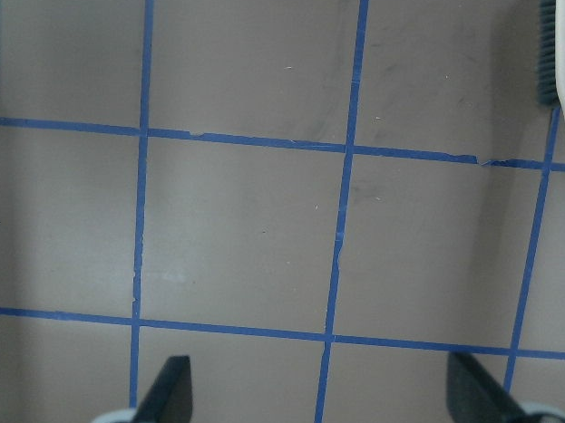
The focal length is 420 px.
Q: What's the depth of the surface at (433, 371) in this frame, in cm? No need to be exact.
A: Approximately 54 centimeters
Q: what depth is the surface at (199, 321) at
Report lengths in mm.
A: Approximately 534 millimeters
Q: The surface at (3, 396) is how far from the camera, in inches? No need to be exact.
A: Approximately 22 inches
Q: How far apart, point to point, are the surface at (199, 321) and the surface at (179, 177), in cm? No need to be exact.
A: Approximately 18 centimeters
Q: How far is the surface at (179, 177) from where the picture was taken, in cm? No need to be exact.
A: Approximately 51 centimeters
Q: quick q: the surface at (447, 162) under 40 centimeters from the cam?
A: No
